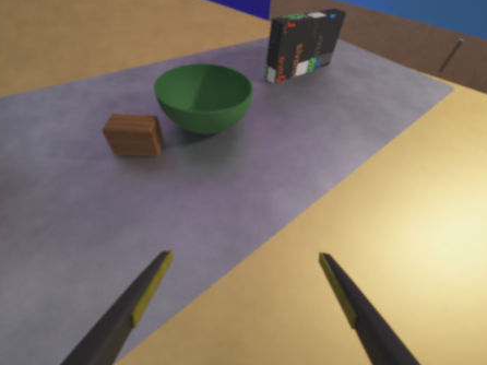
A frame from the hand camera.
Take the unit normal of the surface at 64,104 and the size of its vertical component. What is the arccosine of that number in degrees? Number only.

0

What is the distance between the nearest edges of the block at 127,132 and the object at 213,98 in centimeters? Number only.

0.7

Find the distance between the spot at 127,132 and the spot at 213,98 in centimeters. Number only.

10.5

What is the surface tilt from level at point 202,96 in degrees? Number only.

45

